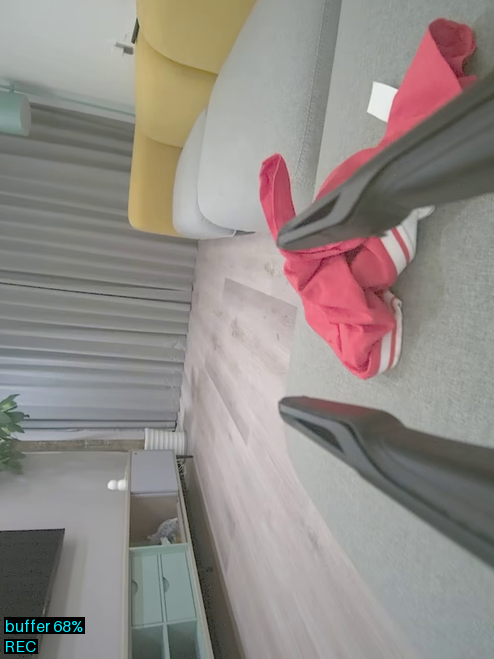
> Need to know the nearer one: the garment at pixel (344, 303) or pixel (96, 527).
The garment at pixel (344, 303).
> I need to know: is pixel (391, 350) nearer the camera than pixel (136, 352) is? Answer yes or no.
Yes.
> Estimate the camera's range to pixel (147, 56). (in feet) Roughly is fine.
~5 ft.
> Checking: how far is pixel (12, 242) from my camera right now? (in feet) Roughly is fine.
~11 ft.
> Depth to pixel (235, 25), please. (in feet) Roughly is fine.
~4 ft.
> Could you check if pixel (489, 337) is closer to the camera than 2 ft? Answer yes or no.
Yes.
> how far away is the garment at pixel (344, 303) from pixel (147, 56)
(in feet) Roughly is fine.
~6 ft.
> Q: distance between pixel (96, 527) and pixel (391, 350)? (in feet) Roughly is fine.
~9 ft.
